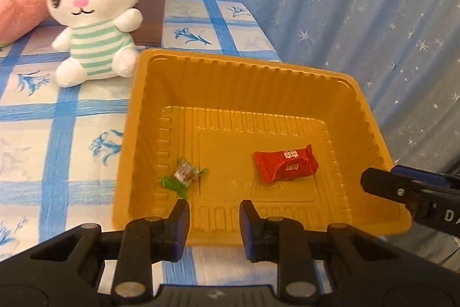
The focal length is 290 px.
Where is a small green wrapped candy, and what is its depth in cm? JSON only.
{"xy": [183, 176], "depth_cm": 27.9}
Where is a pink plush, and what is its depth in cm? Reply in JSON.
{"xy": [9, 6], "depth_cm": 31.4}
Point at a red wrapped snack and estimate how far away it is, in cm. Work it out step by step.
Pixel: (286, 163)
Opposite edges: (257, 168), (316, 160)
Span in the image = √((316 - 257)² + (168 - 160)²) = 60 px
Physical span ≈ 6.6 cm
Depth = focal length × physical span / span in the image = 290 × 6.6 / 60 = 31.9 cm
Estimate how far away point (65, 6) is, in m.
0.29
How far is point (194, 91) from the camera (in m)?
0.34
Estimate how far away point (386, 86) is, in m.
0.77
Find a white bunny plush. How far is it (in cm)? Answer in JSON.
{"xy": [93, 13], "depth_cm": 29.4}
